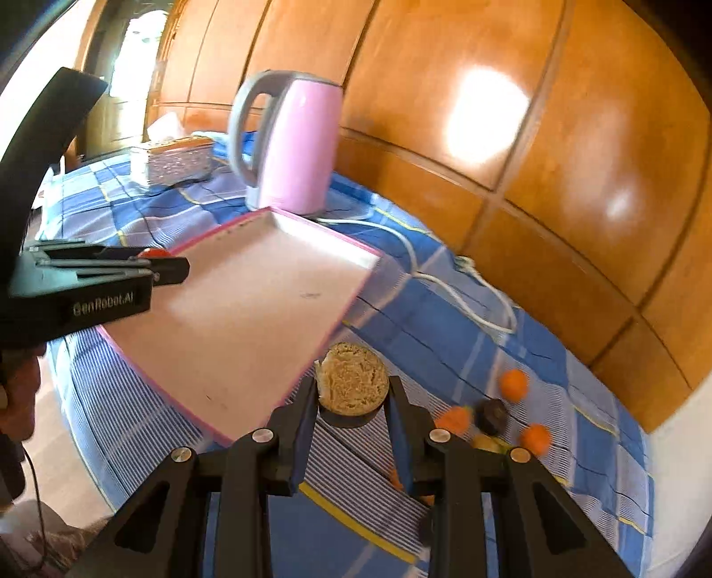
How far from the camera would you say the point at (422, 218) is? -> 49.7 centimetres
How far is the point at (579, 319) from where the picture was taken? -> 39.3 centimetres
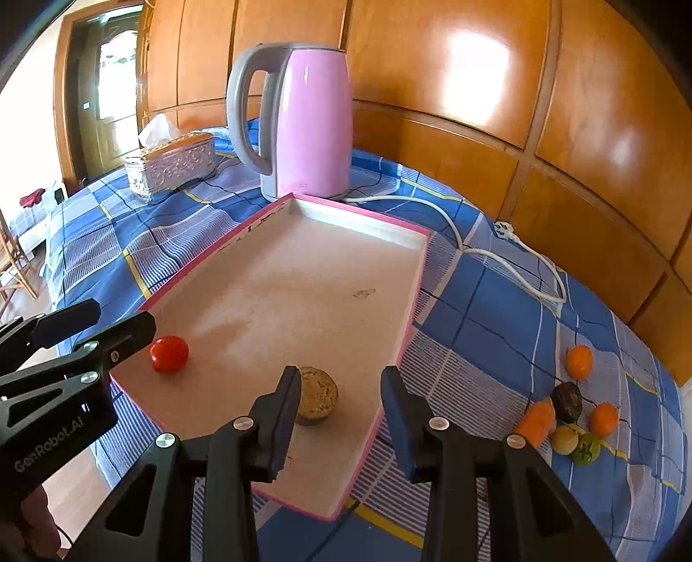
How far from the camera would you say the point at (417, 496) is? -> 12.4 centimetres
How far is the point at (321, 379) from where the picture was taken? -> 14.8 centimetres
